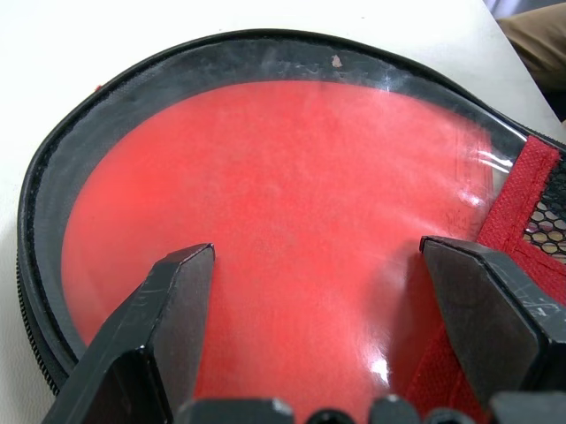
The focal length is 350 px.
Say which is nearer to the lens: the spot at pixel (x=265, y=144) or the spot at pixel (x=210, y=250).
The spot at pixel (x=210, y=250).
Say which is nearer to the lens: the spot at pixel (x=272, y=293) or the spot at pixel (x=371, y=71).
The spot at pixel (x=272, y=293).
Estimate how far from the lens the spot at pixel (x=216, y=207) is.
119 mm.
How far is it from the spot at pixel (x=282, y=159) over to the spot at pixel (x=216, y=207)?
32 mm.
